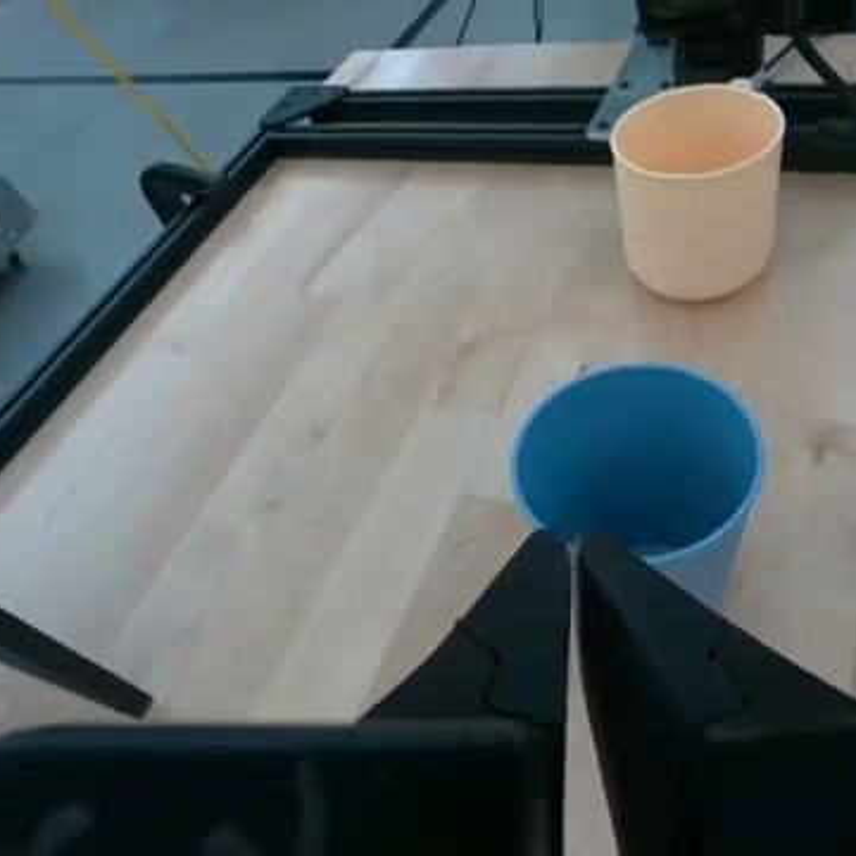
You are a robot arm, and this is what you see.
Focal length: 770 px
> Which vertical line of a 3x3 composition grid lies farther from the smooth blue cup: left or right?
a) right b) left
b) left
> Ignoring the half of the frame that the tan mug is missing from, which half remains to look at, right or left?
a) left b) right
b) right
